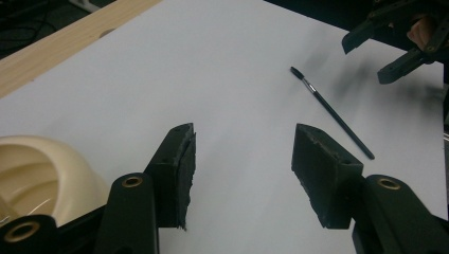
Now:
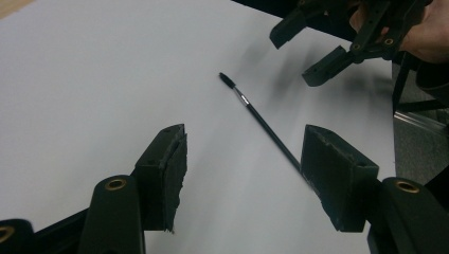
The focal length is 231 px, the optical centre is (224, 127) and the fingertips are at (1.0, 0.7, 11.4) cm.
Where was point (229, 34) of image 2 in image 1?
[295, 40]
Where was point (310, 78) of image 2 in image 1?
[384, 76]
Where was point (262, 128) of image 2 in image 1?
[330, 115]
